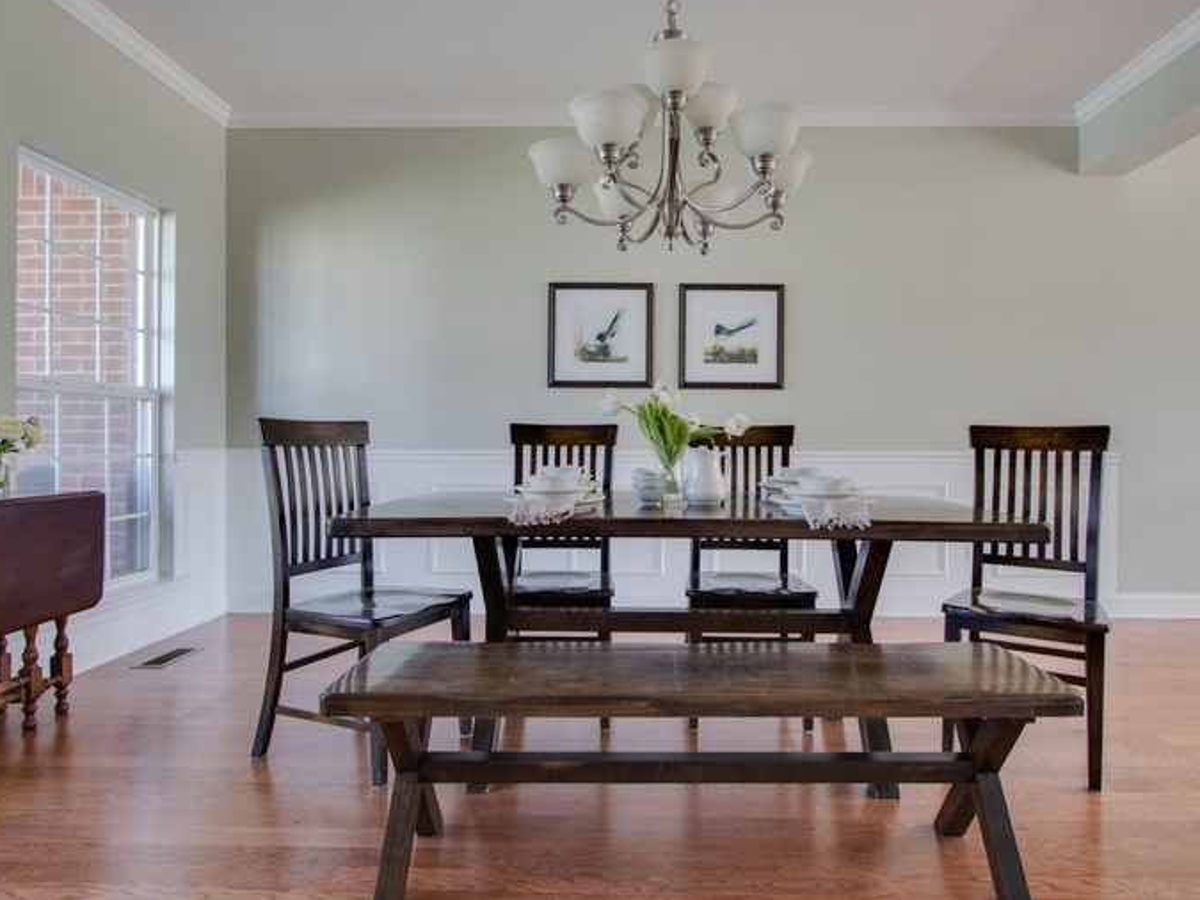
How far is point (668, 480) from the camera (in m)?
2.28
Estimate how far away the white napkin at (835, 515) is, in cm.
182.8
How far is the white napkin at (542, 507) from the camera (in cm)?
184.9
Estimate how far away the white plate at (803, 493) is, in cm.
198.6
